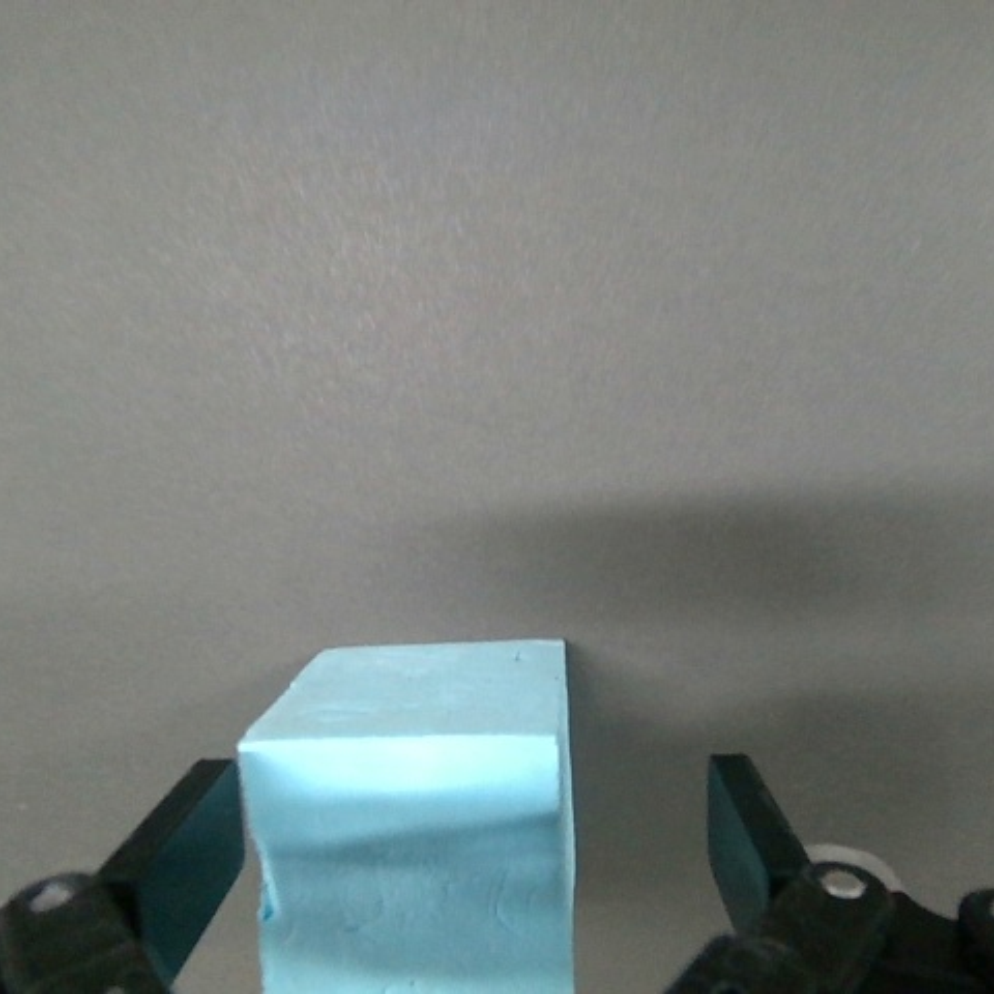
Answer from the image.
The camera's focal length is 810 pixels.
<question>Tell me how the hand must move, in its own frame, to be at the blue block. No need to be exact.</question>
<answer>In the end effector's own frame, reaching the blue block takes a move of 11 millimeters left, 15 millimeters up and 23 millimeters back.</answer>
